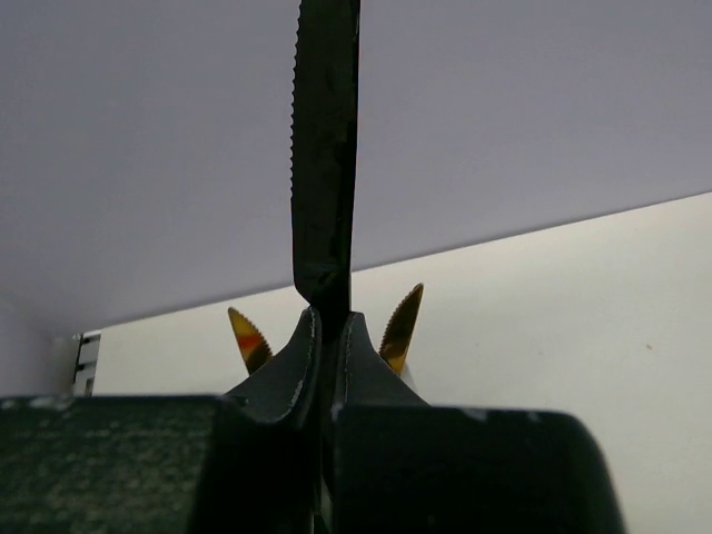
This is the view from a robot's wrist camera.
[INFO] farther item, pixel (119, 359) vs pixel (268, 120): pixel (119, 359)
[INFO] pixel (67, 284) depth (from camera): 38.3 centimeters
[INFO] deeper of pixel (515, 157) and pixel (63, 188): pixel (515, 157)
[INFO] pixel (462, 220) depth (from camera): 42.1 centimeters
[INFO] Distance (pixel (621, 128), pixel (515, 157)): 9.4 centimeters
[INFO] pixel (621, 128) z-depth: 36.7 centimeters
